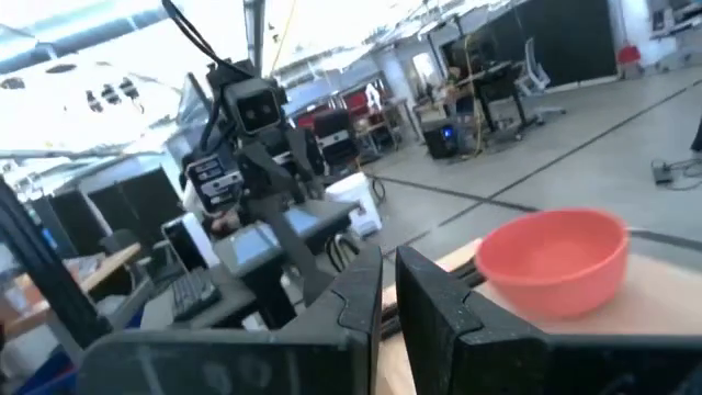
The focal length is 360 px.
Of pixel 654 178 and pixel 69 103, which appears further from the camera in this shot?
pixel 69 103

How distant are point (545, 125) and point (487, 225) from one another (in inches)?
113.21

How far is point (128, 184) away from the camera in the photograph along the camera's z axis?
4136mm

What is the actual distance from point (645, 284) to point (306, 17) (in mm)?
6366

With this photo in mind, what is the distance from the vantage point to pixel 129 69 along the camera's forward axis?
5104 millimetres

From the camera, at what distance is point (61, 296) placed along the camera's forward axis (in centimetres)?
55.0

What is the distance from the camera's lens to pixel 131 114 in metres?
5.213

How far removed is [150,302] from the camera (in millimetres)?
1342

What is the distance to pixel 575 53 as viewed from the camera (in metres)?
5.679

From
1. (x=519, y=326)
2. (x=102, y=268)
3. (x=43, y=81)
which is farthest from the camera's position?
(x=43, y=81)

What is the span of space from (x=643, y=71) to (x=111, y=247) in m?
7.528

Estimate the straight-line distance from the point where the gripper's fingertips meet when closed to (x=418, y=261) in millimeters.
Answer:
18

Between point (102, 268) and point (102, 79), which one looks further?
point (102, 79)

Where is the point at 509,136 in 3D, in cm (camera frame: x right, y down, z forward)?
(228.0, -95.9, 525.6)

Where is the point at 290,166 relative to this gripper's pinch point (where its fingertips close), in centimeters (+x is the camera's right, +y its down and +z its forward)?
(-8.0, -5.6, 26.9)

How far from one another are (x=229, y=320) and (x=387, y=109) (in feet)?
18.758

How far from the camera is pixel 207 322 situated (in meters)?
0.982

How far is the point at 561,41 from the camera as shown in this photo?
223.19 inches

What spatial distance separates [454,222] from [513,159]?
1.542 meters

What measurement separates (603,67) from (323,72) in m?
4.570

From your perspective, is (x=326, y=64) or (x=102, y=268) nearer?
(x=102, y=268)

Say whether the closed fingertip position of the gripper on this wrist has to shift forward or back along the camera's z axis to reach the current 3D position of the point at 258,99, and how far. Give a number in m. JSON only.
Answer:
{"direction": "forward", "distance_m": 0.272}

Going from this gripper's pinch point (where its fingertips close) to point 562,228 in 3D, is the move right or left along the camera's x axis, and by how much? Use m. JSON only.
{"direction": "right", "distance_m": 0.242}

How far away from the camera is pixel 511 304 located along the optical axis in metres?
0.403

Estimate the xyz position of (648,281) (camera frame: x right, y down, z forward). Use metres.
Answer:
(0.312, 0.085, 0.375)

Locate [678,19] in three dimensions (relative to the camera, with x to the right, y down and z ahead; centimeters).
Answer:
(467.8, -264.1, 513.3)

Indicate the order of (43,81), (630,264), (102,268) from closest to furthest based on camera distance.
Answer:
(630,264), (102,268), (43,81)
